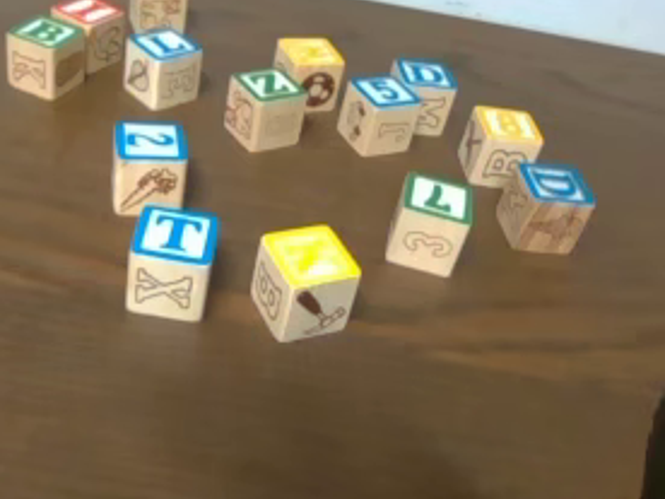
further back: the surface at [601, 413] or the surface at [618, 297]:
surface at [618, 297]
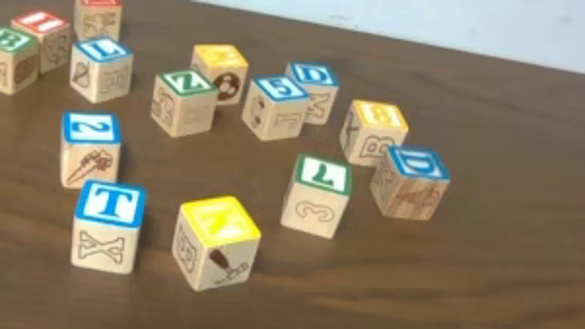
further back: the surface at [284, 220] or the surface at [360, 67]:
surface at [360, 67]
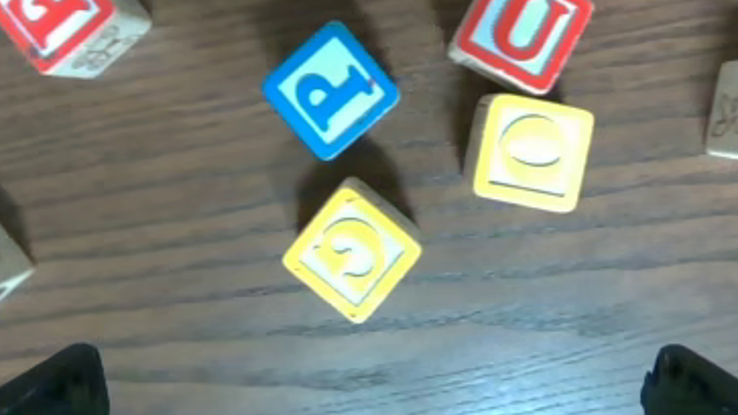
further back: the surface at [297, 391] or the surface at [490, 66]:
surface at [297, 391]
